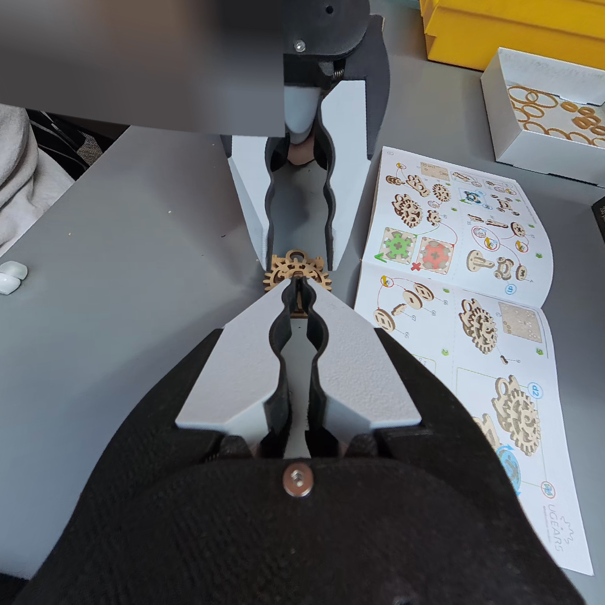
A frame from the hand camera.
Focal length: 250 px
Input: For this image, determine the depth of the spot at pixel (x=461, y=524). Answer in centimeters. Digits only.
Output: 4.4
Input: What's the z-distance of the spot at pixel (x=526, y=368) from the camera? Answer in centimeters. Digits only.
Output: 17.2
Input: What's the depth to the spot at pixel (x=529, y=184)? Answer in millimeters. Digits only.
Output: 263
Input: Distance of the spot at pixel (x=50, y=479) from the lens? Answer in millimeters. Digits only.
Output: 124
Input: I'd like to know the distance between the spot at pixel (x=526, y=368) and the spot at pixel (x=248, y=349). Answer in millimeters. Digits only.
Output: 192
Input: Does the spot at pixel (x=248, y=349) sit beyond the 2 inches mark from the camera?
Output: Yep
